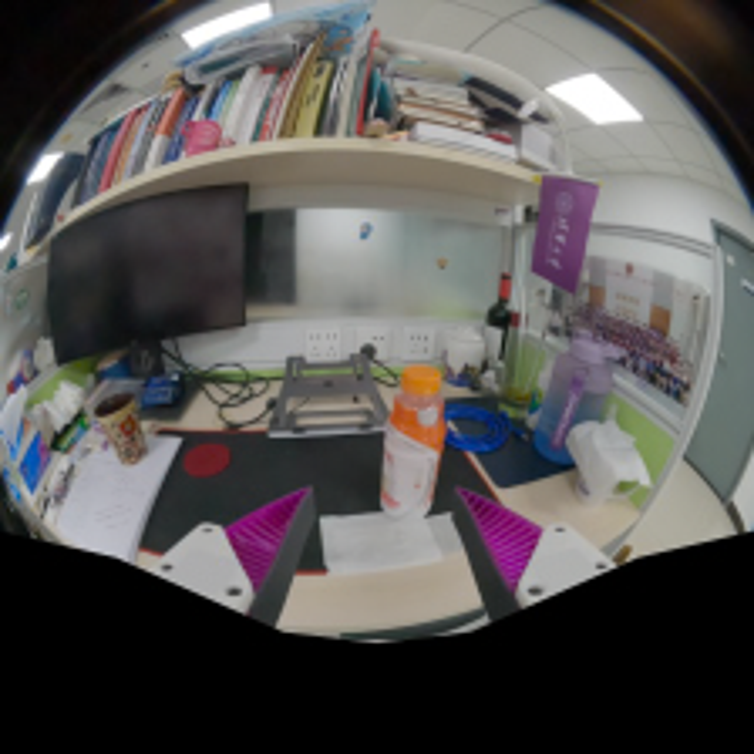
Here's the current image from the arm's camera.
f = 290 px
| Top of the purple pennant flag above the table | 46.1 cm |
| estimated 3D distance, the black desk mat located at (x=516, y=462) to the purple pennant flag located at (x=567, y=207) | 42.0 cm |
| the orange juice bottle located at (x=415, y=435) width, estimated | 5.8 cm |
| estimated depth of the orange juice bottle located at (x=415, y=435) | 27.8 cm |
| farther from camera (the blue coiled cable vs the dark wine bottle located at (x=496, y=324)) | the dark wine bottle |
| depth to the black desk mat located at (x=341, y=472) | 42.0 cm |
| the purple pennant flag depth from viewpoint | 31.3 cm |
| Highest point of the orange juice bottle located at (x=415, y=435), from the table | 19.4 cm |
